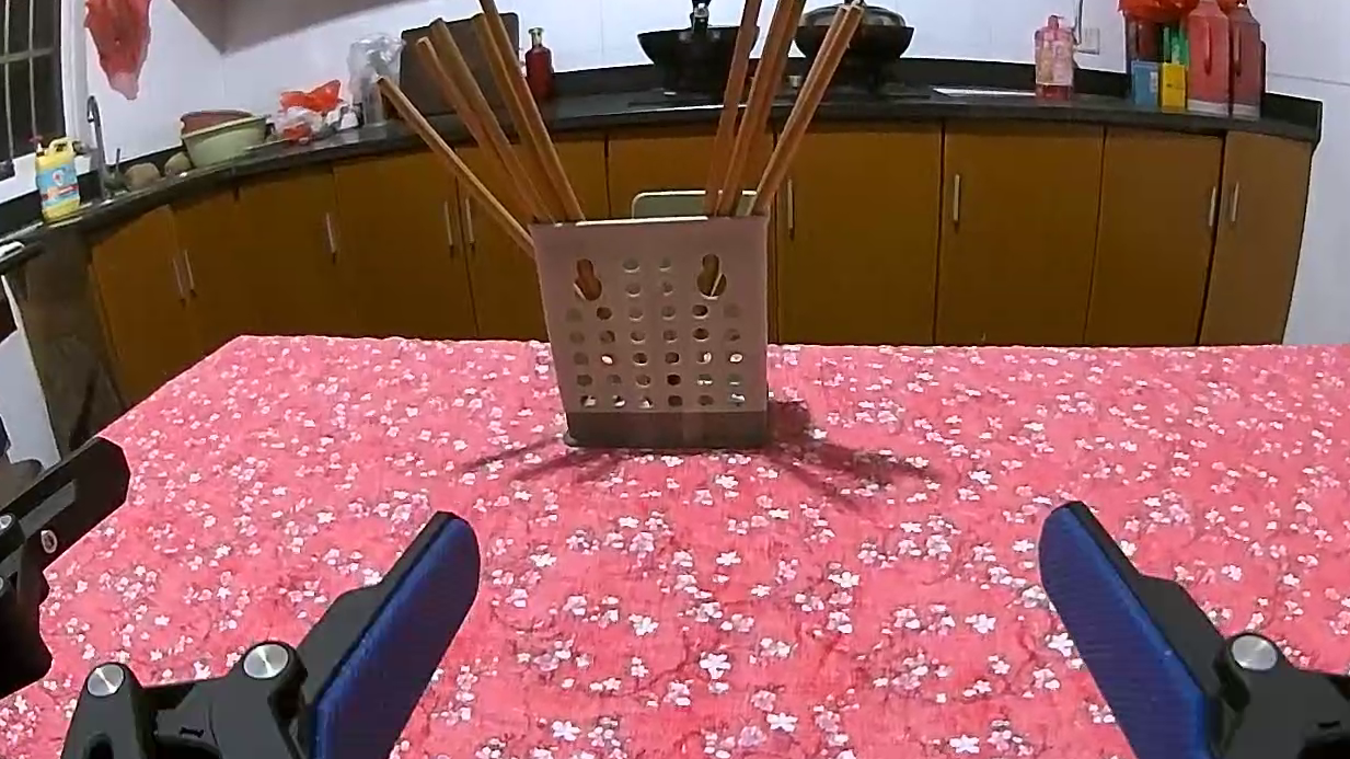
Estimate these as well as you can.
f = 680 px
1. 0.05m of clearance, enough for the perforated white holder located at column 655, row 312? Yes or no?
No.
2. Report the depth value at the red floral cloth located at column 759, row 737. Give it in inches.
8.3in.
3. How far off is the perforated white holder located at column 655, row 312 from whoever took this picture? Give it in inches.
14.6in.
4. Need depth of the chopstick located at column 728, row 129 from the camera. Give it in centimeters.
31.6cm.
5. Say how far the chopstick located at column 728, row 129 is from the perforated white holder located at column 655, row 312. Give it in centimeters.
11.2cm.
